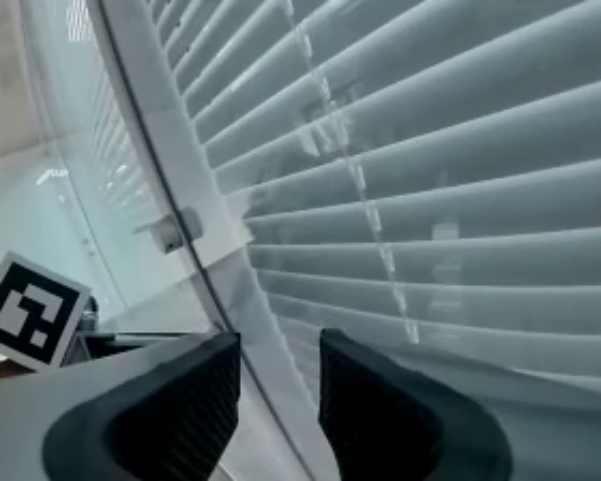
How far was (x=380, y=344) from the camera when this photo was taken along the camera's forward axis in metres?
0.207

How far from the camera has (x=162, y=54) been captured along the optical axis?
0.238 m

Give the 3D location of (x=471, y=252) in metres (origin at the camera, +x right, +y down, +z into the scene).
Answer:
(0.074, 0.007, 0.134)

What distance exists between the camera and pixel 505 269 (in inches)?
4.96

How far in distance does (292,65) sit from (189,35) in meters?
0.112

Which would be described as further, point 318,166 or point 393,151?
point 318,166

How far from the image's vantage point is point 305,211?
20.0cm

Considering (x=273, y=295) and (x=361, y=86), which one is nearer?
(x=361, y=86)

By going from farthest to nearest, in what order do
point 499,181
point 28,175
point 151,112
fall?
point 28,175 → point 151,112 → point 499,181

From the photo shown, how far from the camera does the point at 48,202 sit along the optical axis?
1.896m

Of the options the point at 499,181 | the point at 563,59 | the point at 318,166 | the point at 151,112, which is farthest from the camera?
the point at 151,112

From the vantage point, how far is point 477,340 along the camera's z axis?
15.3 centimetres

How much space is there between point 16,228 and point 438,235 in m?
2.688

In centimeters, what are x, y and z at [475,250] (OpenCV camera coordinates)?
(7.5, 0.6, 13.2)

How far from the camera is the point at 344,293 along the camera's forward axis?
0.689 feet

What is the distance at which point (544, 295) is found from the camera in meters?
0.118

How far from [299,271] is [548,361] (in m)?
0.159

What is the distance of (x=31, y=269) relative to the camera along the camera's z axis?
183 millimetres

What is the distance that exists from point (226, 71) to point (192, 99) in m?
0.061

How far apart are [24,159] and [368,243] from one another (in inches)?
102.09

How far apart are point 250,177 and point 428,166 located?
134 mm

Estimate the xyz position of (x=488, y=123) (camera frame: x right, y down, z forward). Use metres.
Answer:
(0.069, -0.040, 0.104)

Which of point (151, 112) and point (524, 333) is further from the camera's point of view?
point (151, 112)
